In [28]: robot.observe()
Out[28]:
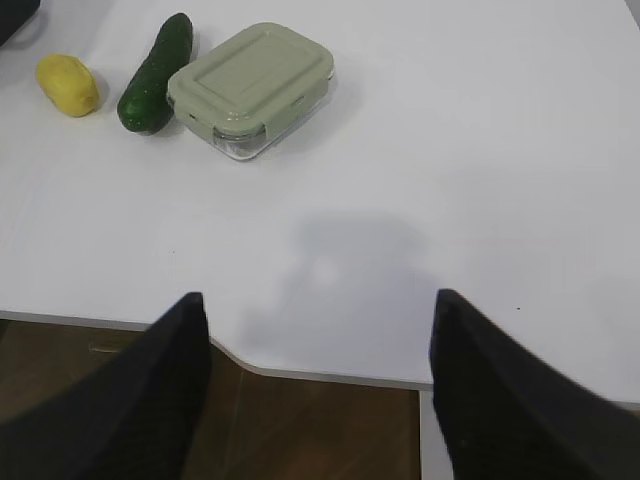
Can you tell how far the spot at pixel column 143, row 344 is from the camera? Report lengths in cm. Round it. 9 centimeters
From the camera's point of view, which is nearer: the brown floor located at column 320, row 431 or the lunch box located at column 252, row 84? the lunch box
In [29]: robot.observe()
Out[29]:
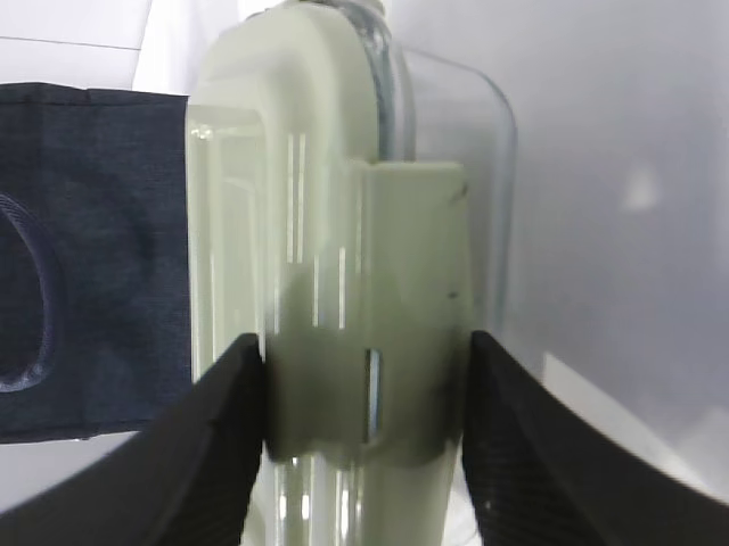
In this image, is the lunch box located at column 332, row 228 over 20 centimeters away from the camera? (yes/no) no
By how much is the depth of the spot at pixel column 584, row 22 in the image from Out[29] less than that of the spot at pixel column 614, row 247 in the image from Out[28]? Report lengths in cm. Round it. 29 centimeters
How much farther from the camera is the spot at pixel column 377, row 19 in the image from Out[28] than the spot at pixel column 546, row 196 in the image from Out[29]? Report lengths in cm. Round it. 45 centimeters
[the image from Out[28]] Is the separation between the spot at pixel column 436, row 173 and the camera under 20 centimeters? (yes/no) no
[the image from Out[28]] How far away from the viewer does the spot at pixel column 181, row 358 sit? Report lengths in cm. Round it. 10 centimeters
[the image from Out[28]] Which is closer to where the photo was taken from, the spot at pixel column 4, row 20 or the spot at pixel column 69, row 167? the spot at pixel column 69, row 167
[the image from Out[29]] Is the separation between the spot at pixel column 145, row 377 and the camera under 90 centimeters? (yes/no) yes
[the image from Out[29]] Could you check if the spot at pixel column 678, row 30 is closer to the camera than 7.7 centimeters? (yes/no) no
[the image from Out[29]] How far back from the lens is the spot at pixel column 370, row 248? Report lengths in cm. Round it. 9 centimeters
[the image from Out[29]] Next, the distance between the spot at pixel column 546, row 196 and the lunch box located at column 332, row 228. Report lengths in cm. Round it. 6 centimeters
